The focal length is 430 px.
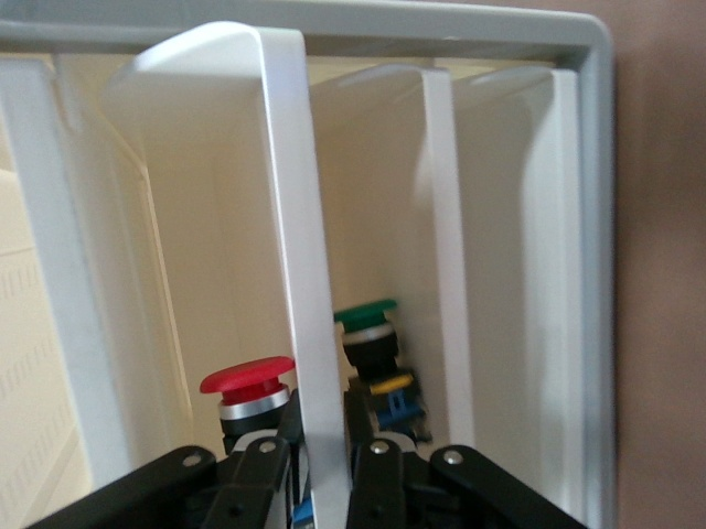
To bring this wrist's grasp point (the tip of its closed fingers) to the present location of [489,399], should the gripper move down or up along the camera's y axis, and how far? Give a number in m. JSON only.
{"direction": "down", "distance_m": 0.021}

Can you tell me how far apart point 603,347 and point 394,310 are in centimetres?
10.3

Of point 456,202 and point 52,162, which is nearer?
point 52,162

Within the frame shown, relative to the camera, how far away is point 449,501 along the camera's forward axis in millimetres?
105

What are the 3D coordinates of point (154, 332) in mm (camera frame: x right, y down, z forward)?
(-118, 37, 250)

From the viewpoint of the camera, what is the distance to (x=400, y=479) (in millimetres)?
100

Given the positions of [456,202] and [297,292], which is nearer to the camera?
[297,292]

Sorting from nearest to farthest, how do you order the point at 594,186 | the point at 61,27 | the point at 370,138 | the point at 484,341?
1. the point at 61,27
2. the point at 594,186
3. the point at 370,138
4. the point at 484,341

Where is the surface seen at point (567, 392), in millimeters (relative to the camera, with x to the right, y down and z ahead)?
(105, 61, 211)

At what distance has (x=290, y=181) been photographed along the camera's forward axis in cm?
12.0

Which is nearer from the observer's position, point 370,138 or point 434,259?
point 434,259

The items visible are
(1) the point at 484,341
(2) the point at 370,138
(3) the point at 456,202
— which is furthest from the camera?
(1) the point at 484,341

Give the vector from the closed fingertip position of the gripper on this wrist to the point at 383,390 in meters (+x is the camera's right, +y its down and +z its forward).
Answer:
(0.024, -0.002, 0.047)

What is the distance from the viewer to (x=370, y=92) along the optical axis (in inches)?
7.30

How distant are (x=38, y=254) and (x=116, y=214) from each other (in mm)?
67

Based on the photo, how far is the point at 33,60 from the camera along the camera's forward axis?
118 mm

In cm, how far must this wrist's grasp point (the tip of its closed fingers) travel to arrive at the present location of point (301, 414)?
3.8

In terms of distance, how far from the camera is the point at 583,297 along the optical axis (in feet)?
0.67

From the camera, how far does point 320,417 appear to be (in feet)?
0.43

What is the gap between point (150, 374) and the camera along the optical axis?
7.80 inches

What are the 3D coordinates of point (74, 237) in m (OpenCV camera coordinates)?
(-0.082, -0.009, 0.124)

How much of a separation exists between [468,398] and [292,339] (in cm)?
9.7

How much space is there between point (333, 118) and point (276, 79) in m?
0.12

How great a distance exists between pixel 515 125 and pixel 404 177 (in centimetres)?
7.2

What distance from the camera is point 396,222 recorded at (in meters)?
0.21

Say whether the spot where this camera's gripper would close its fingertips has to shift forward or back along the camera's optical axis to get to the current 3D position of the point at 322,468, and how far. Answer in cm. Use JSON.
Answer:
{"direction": "back", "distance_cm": 3.0}

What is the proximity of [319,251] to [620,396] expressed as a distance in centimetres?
18.0
